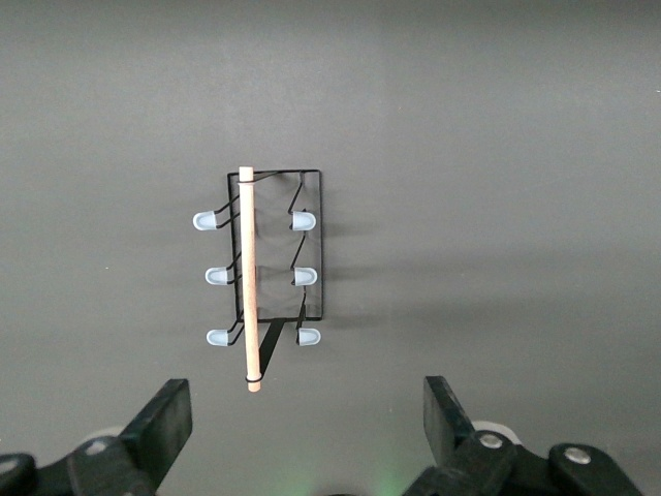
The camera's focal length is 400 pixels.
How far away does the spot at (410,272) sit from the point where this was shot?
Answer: approx. 0.599 metres
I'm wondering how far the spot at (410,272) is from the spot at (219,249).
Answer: approx. 0.288 metres
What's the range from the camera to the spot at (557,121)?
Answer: approx. 0.546 metres
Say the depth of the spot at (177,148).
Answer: approx. 0.567 metres
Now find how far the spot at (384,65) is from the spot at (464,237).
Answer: approx. 0.264 metres
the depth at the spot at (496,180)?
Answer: approx. 0.566 metres
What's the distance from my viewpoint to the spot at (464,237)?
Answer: approx. 0.585 metres
